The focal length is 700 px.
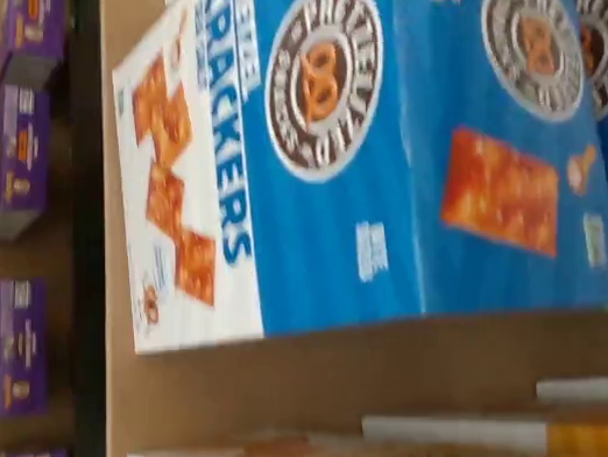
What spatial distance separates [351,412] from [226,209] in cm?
18.4

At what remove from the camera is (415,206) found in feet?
0.525

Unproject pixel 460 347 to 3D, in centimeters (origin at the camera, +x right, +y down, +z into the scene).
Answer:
(9.7, 7.4, 43.2)

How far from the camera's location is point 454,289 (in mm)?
157

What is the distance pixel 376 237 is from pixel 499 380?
30.4 cm

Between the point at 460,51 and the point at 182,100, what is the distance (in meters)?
0.135

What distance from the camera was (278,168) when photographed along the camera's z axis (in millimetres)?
213

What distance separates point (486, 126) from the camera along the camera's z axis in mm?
169

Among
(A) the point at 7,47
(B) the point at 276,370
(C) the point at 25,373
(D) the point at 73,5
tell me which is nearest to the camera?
(B) the point at 276,370

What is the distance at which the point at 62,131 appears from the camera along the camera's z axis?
98.6 cm

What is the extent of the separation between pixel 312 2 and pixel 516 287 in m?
0.098

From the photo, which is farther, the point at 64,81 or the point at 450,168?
the point at 64,81

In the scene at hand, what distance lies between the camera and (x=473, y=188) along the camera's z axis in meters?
0.164

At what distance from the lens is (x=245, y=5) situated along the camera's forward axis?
0.767ft

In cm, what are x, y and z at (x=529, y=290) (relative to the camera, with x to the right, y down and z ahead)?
(5.3, 1.5, 16.5)

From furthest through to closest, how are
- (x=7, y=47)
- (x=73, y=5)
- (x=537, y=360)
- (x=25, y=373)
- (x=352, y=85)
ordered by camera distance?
(x=7, y=47)
(x=25, y=373)
(x=537, y=360)
(x=73, y=5)
(x=352, y=85)

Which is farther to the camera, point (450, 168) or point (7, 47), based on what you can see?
point (7, 47)

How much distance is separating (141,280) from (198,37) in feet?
0.376

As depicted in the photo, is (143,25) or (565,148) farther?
(143,25)

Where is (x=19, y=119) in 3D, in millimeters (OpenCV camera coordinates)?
(-308, -118, 772)

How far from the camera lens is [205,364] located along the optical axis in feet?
1.137

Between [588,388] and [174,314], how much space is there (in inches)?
10.14

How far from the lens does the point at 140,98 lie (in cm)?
31.7
